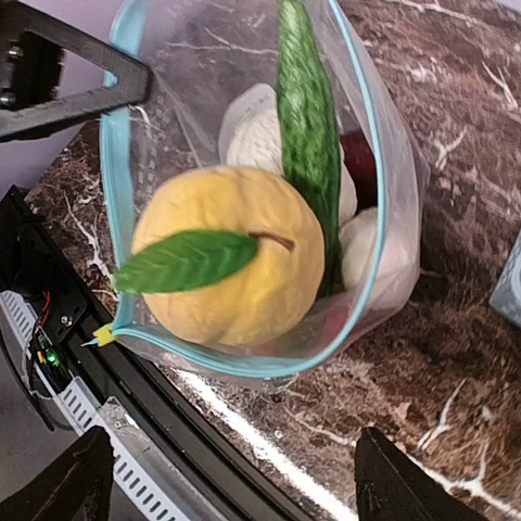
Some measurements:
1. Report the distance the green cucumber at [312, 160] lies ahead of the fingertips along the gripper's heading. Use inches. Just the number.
3.7
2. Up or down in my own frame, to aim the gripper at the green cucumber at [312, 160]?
up
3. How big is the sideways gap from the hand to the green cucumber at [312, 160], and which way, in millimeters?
33 right
